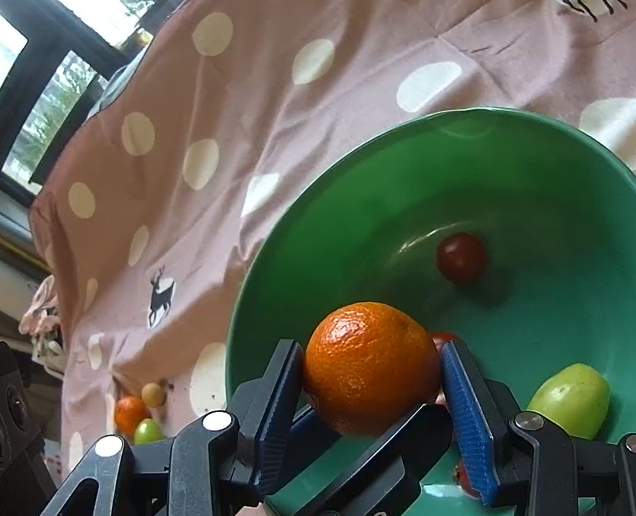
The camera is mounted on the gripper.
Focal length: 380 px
[request] Please determine whether the spot at (x=506, y=116) is closer to the camera than the green fruit at (x=570, y=399). (yes/no)
[reply] no
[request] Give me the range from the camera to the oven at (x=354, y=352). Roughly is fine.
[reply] not in frame
[request] Find a pink cloth. Give the pixel, then the depth in mm.
[reply] (x=375, y=12), 385 mm
[request] Report the depth value at the small orange fruit at (x=130, y=413). Roughly is fine.
[reply] 349 mm
